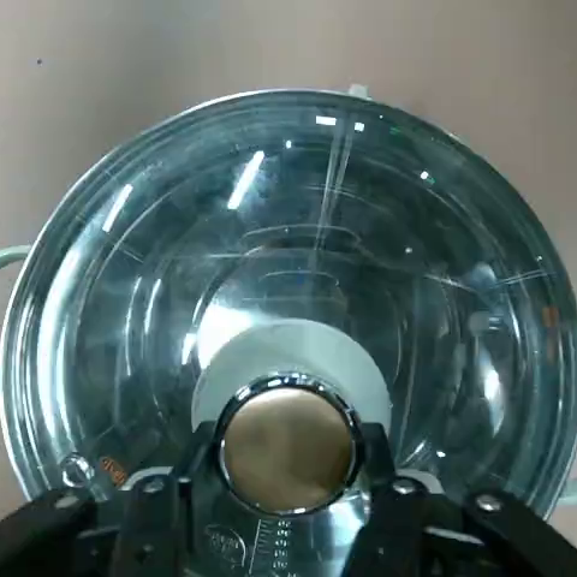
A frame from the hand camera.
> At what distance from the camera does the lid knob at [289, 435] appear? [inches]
5.1 in
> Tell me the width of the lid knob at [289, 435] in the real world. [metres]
0.037 m
